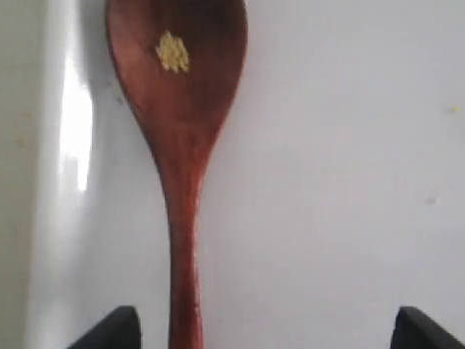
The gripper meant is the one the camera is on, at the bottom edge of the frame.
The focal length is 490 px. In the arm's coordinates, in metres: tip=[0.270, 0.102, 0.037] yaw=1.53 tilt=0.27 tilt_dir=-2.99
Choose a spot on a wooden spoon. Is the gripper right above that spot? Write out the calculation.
Wooden spoon: pixel (176, 50)
Going straight down, the gripper lands at: (274, 293)
Gap right in the image ≈ -0.032 m
Gap up in the image ≈ 0.082 m
Image right, in the arm's axes = (cos(yaw), sin(yaw)) = (cos(1.53), sin(1.53)) = (0.041, 0.999)
Image up, in the arm's axes = (-sin(yaw), cos(yaw)) = (-0.999, 0.041)
Move = gap right × image right + gap up × image up = -0.032 × (0.041, 0.999) + 0.082 × (-0.999, 0.041) = (-0.083, -0.029) m
Target = tip + move = (0.270, 0.102) + (-0.083, -0.029) = (0.187, 0.073) m
Length of the move = √((-0.083)² + (-0.029)²) = 0.088 m
Lined up (within 0.02 m)? 0.088 ≥ 0.02, so no
